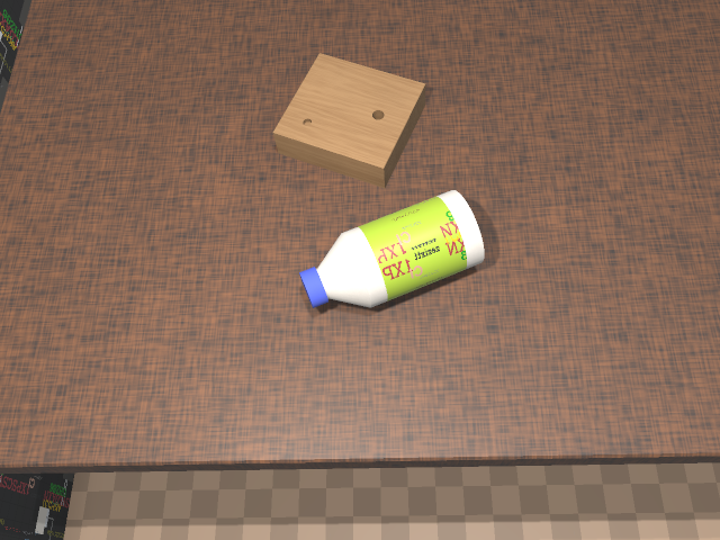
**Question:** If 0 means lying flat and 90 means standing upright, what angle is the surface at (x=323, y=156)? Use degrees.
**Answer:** Approx. 90°.

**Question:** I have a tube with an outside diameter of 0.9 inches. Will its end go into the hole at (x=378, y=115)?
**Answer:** No.

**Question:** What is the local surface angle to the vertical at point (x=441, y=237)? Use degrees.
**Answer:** Approx. 62°.

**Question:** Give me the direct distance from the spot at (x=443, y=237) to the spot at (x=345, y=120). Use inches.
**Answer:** Approx. 6.3 inches.

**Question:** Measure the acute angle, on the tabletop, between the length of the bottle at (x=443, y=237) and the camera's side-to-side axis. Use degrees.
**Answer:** Approx. 22°.

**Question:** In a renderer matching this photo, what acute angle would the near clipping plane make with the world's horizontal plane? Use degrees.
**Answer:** Approx. 26°.

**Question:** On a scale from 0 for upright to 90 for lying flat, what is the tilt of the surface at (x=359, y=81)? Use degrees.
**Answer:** Approx. 90°.

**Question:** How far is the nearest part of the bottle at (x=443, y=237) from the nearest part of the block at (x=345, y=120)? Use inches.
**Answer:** Approx. 1.9 inches.

